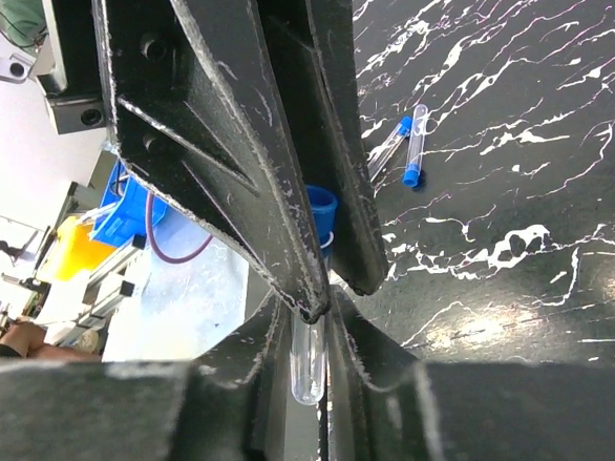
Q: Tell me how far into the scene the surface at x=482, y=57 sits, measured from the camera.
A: about 372mm
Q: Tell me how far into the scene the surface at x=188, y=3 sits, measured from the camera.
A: about 81mm
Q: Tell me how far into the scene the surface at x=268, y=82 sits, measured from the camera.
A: about 91mm
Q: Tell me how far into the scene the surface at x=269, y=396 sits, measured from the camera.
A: about 66mm
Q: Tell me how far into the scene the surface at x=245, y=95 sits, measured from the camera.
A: about 89mm
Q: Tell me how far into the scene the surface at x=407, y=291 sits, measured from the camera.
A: about 332mm
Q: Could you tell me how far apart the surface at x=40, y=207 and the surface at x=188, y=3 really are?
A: about 2480mm
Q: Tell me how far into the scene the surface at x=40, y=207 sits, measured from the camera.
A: about 2147mm
